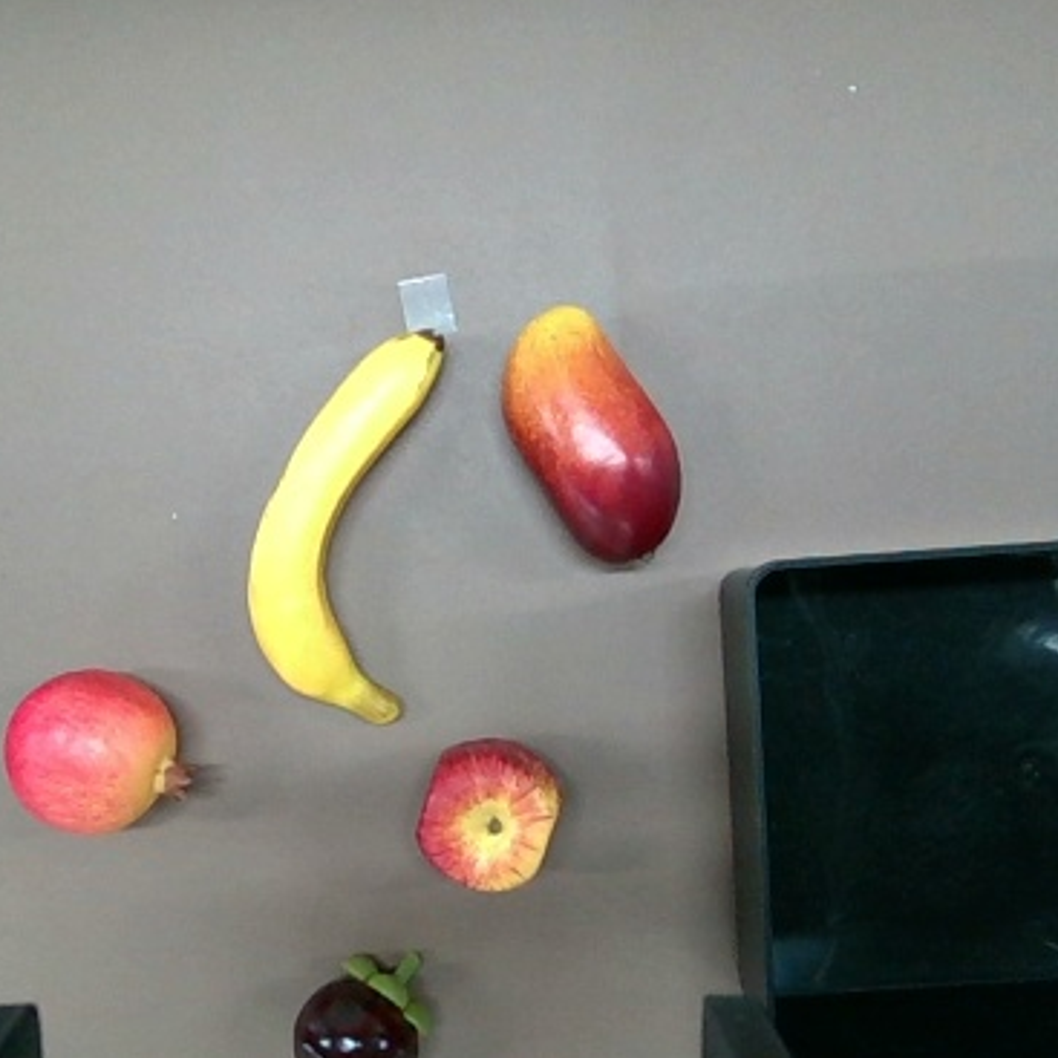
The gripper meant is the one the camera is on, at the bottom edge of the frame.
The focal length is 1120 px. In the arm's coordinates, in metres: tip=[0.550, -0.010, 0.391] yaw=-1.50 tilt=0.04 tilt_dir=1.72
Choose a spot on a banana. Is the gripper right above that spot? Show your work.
Banana: at (292, 540)
Where the gripper would land: (463, 655)
Gap right in the image ≈ -0.076 m
Gap up in the image ≈ 0.061 m
Image right, in the arm's axes = (cos(yaw), sin(yaw)) = (cos(-1.50), sin(-1.50)) = (0.071, -0.997)
Image up, in the arm's axes = (-sin(yaw), cos(yaw)) = (0.997, 0.071)
Move = gap right × image right + gap up × image up = -0.076 × (0.071, -0.997) + 0.061 × (0.997, 0.071) = (0.055, 0.080) m
New position = tip + move = (0.550, -0.010) + (0.055, 0.080) = (0.605, 0.070) m
Distance to move = √(0.055² + 0.080²) = 0.097 m
Lined up (within 0.02 m)? 0.097 ≥ 0.02, so no
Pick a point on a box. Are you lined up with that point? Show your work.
Box: at (745, 768)
Where the gripper would land: (463, 655)
Gap right in the image ≈ 0.125 m
Gap up in the image ≈ -0.043 m
Image right, in the arm's axes = (cos(yaw), sin(yaw)) = (cos(-1.50), sin(-1.50)) = (0.071, -0.997)
Image up, in the arm's axes = (-sin(yaw), cos(yaw)) = (0.997, 0.071)
Move = gap right × image right + gap up × image up = 0.125 × (0.071, -0.997) + (-0.043) × (0.997, 0.071) = (-0.034, -0.128) m
New position = tip + move = (0.550, -0.010) + (-0.034, -0.128) = (0.516, -0.138) m
Distance to move = √((-0.034)² + (-0.128)²) = 0.132 m
Lined up (within 0.02 m)? 0.132 ≥ 0.02, so no
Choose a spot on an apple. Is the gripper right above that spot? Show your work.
Apple: at (491, 817)
Where the gripper would land: (463, 655)
Gap right in the image ≈ 0.013 m
Gap up in the image ≈ -0.065 m
Image right, in the arm's axes = (cos(yaw), sin(yaw)) = (cos(-1.50), sin(-1.50)) = (0.071, -0.997)
Image up, in the arm's axes = (-sin(yaw), cos(yaw)) = (0.997, 0.071)
Move = gap right × image right + gap up × image up = 0.013 × (0.071, -0.997) + (-0.065) × (0.997, 0.071) = (-0.064, -0.018) m
New position = tip + move = (0.550, -0.010) + (-0.064, -0.018) = (0.486, -0.028) m
Distance to move = √((-0.064)² + (-0.018)²) = 0.066 m
Lined up (within 0.02 m)? 0.066 ≥ 0.02, so no
